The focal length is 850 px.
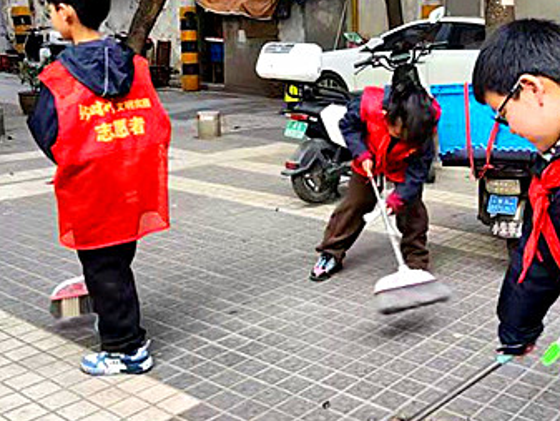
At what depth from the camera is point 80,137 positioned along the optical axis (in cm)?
366

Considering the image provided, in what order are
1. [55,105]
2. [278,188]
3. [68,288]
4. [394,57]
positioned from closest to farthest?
[55,105] → [68,288] → [394,57] → [278,188]

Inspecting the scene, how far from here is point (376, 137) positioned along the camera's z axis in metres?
4.97

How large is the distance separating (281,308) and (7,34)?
67.1 feet

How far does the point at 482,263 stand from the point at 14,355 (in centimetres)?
306

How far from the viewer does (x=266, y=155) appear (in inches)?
393

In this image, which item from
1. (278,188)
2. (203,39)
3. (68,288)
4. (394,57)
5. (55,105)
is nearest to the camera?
(55,105)

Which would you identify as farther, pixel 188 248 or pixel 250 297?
pixel 188 248

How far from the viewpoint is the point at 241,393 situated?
146 inches

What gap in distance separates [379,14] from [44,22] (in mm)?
9786

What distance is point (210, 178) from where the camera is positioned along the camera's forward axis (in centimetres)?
862

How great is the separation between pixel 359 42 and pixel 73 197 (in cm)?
883

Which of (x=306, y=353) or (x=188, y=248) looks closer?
(x=306, y=353)

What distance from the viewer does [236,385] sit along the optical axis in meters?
3.79

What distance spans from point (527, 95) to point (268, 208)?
533cm

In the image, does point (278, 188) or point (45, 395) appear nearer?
point (45, 395)

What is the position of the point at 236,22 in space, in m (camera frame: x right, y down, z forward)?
(-0.84, -3.71, 17.24)

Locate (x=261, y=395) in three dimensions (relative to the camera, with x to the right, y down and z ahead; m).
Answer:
(-0.08, 0.81, 3.68)

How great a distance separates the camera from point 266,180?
8.45 metres

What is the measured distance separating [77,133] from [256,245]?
262 centimetres

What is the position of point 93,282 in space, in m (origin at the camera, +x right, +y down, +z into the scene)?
(-0.84, 0.33, 3.88)

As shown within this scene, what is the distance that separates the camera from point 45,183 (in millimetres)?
8314

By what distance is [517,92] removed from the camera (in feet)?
6.45
